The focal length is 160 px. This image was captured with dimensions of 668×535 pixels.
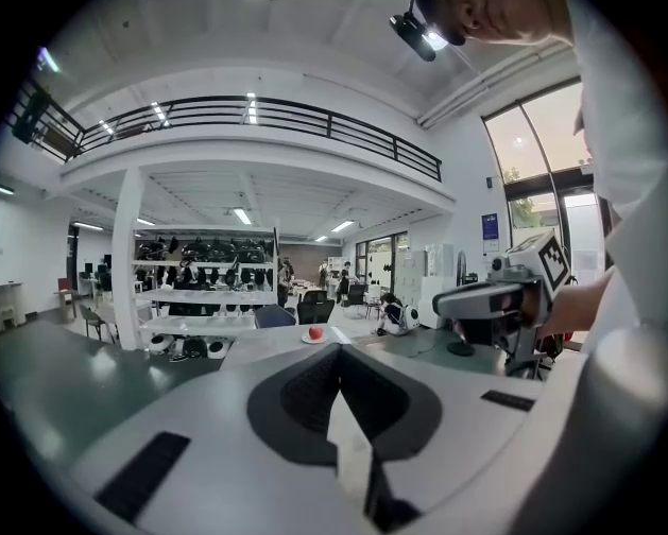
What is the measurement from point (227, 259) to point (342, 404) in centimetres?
187.2

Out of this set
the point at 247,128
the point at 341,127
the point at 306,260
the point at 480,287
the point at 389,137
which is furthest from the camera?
the point at 306,260

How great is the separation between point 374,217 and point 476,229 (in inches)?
102.29

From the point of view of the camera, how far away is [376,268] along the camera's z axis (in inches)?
210.35

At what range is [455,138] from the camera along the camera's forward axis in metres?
2.445

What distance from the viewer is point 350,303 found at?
431.5 centimetres

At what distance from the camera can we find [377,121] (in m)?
2.413

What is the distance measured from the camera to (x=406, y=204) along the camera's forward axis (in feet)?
10.986

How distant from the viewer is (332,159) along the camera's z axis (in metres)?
1.887

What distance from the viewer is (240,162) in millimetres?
1539

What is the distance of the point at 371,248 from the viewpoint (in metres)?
5.530

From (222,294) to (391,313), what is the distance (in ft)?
9.206

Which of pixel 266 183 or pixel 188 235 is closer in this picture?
pixel 188 235

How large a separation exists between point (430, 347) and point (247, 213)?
4745 millimetres

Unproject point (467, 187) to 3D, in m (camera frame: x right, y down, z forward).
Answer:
(2.645, -1.599, 2.419)

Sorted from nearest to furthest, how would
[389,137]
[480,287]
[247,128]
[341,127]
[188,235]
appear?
[480,287], [247,128], [188,235], [341,127], [389,137]

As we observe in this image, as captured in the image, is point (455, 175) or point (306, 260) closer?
point (455, 175)

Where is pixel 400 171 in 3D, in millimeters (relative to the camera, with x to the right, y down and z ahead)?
(1037, -1503, 2169)

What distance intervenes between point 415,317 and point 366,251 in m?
3.342

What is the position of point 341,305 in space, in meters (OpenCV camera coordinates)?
(0.264, 1.351, 5.623)

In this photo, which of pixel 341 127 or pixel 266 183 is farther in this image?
pixel 266 183

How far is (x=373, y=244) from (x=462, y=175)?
134.27 inches

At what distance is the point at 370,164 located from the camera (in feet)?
6.647
